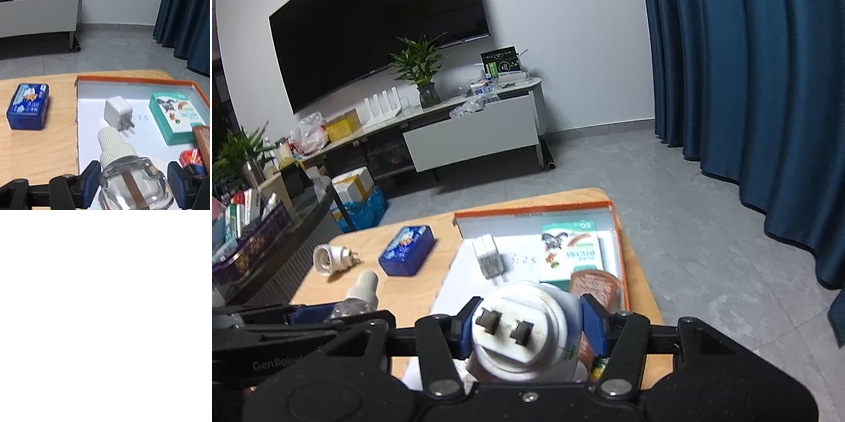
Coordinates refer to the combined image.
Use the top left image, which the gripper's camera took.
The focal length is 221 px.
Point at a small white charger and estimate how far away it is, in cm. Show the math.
Location: (117, 113)
Edge pixels: (116, 96), (120, 130)
Size in the image = √((120 - 116)² + (130 - 96)²) = 34 px
Actual size ≈ 5.4 cm
Distance = focal length · actual size / size in the image = 221 · 5.4 / 34 = 35.1 cm
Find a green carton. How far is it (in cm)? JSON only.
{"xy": [176, 120], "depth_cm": 34.3}
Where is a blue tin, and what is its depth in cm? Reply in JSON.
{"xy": [29, 107], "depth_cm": 30.9}
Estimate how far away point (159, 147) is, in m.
0.334
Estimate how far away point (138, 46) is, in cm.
158.4
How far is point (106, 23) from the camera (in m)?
1.678
